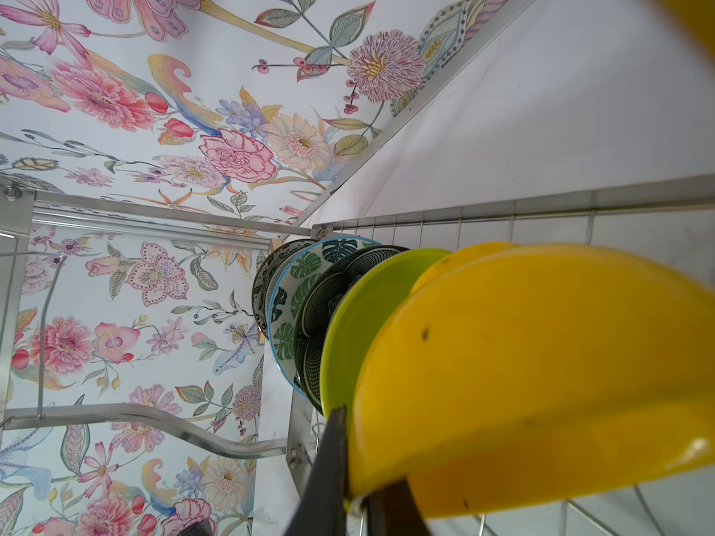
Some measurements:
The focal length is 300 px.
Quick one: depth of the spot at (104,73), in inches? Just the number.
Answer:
13.8
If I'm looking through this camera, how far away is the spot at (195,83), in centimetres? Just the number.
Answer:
36.8
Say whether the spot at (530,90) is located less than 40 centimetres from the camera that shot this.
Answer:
yes
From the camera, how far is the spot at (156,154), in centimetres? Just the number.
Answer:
51.7
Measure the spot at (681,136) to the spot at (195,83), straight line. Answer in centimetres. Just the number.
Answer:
45.3
